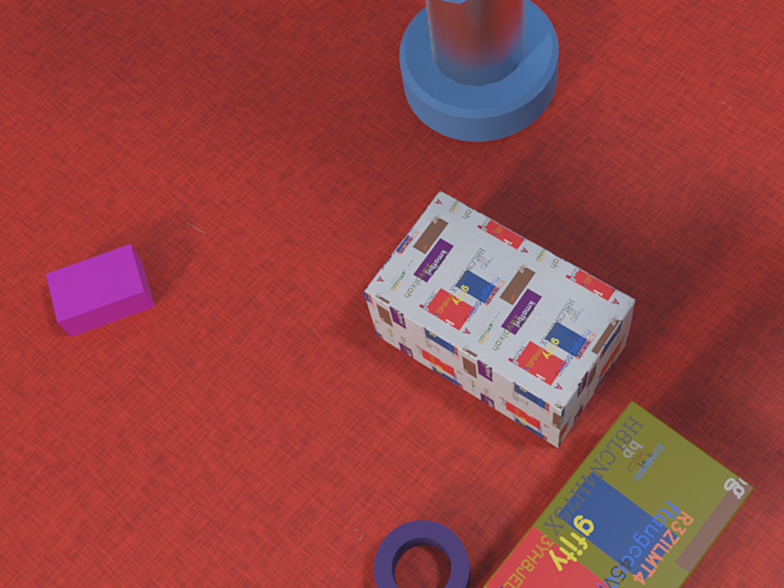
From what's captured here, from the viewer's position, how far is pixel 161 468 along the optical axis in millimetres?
660

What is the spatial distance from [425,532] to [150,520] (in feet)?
0.527

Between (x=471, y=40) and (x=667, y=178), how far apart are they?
151mm

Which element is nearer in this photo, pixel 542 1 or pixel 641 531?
pixel 641 531

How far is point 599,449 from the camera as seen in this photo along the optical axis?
57.4 cm

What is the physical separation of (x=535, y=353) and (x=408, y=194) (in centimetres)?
16.8

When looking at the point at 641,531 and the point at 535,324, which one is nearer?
the point at 641,531

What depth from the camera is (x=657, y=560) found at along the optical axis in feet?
1.800

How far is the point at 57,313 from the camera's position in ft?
2.241

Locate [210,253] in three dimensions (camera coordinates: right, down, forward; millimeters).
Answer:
(-114, -26, 715)

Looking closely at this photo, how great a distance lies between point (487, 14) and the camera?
2.106ft

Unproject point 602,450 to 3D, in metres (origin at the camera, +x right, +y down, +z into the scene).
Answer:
(0.107, 0.079, 0.574)

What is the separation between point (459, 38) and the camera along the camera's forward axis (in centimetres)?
66.4

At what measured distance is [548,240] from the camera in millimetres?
694

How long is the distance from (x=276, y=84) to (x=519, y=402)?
29.0 centimetres

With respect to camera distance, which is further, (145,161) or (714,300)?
(145,161)

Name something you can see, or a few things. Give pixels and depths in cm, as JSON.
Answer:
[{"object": "box", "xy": [500, 316], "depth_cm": 60.6}]

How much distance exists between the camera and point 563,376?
588mm
